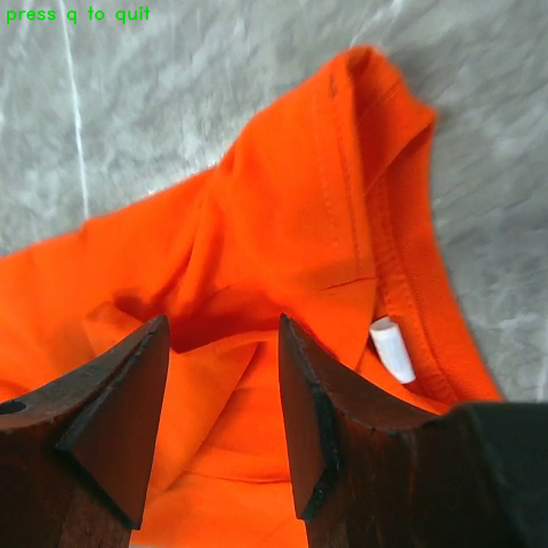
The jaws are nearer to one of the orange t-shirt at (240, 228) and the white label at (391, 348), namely the orange t-shirt.
